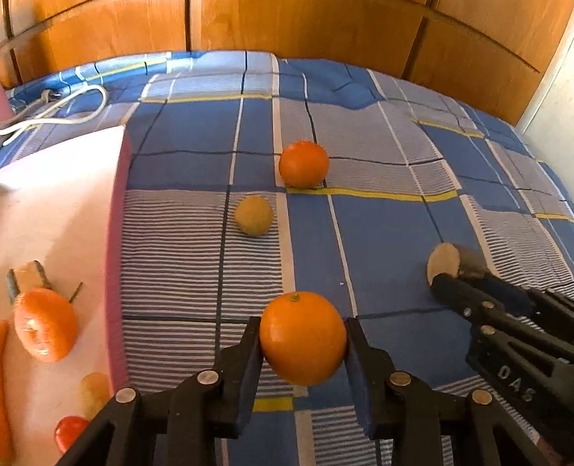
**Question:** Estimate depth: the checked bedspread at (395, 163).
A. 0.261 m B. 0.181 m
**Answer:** A

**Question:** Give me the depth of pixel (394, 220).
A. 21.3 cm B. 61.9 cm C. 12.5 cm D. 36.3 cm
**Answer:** A

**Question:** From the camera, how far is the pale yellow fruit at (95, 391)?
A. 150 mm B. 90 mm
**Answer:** B

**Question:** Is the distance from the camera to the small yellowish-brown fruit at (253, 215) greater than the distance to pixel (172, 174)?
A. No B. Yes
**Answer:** A

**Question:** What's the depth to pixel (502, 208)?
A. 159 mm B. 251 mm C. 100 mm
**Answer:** B

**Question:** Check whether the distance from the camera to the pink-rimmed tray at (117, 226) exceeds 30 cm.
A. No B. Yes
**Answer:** A

